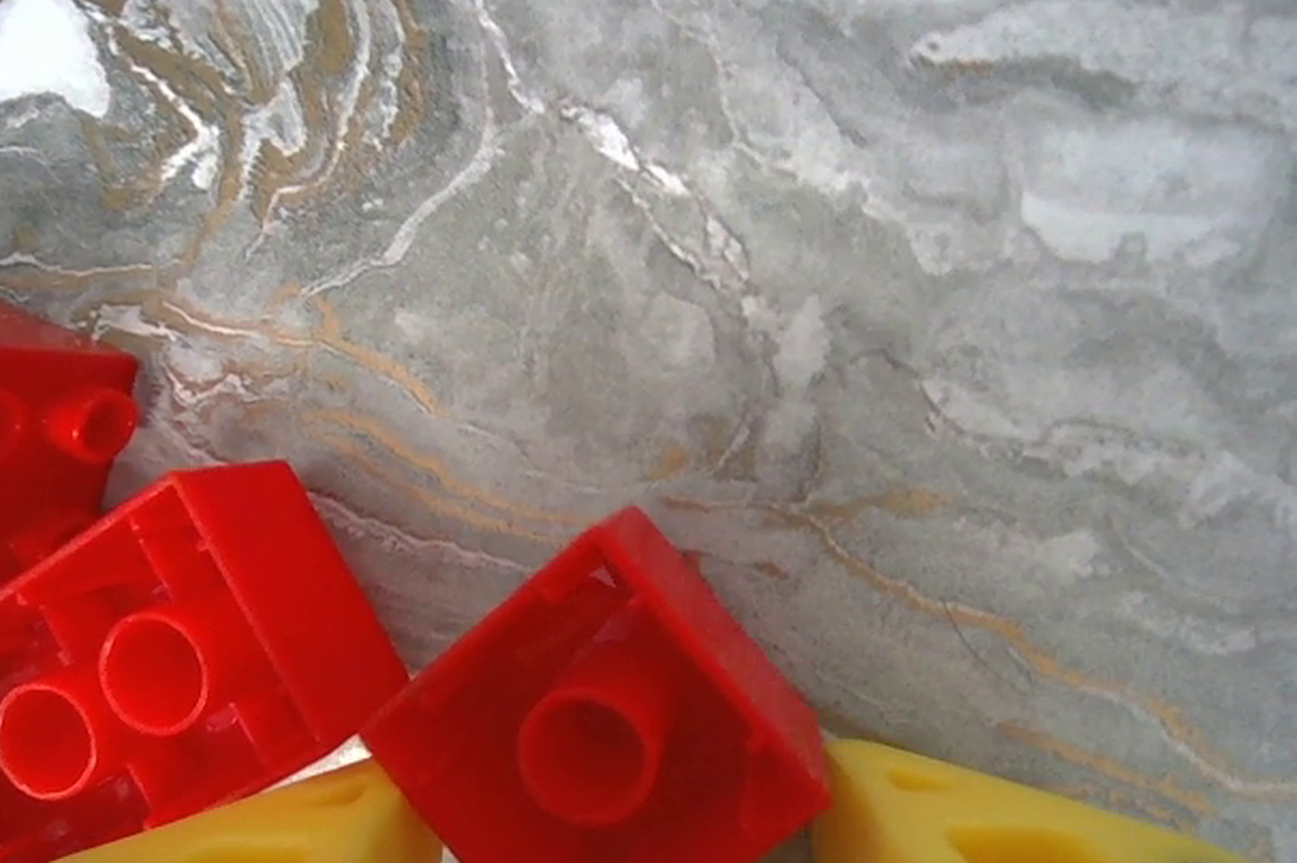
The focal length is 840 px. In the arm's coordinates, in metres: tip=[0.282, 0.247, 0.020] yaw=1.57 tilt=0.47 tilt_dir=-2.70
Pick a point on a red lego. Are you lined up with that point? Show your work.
Red lego: pixel (605, 750)
Spot straight below the gripper: (625, 784)
Offset right in the image ≈ 0.002 m
Offset up in the image ≈ 0.010 m
Image right, in the arm's axes = (cos(yaw), sin(yaw)) = (cos(1.57), sin(1.57)) = (0.001, 1.000)
Image up, in the arm's axes = (-sin(yaw), cos(yaw)) = (-1.000, 0.001)
Move = offset right × image right + offset up × image up = 0.002 × (0.001, 1.000) + 0.010 × (-1.000, 0.001) = (-0.010, 0.002) m
Target = tip + move = (0.282, 0.247) + (-0.010, 0.002) = (0.272, 0.249) m
Length of the move = √((-0.010)² + 0.002²) = 0.010 m
Lined up (within 0.02 m)? 0.010 < 0.02, so yes
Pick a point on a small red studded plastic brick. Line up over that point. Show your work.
Small red studded plastic brick: pixel (30, 404)
Spot straight below the gripper: (625, 784)
Offset right in the image ≈ -0.063 m
Offset up in the image ≈ 0.044 m
Image right, in the arm's axes = (cos(yaw), sin(yaw)) = (cos(1.57), sin(1.57)) = (0.001, 1.000)
Image up, in the arm's axes = (-sin(yaw), cos(yaw)) = (-1.000, 0.001)
Move = offset right × image right + offset up × image up = -0.063 × (0.001, 1.000) + 0.044 × (-1.000, 0.001) = (-0.044, -0.063) m
Target = tip + move = (0.282, 0.247) + (-0.044, -0.063) = (0.238, 0.184) m
Length of the move = √((-0.044)² + (-0.063)²) = 0.077 m
Already lined up (within 0.02 m)? 0.077 ≥ 0.02, so no
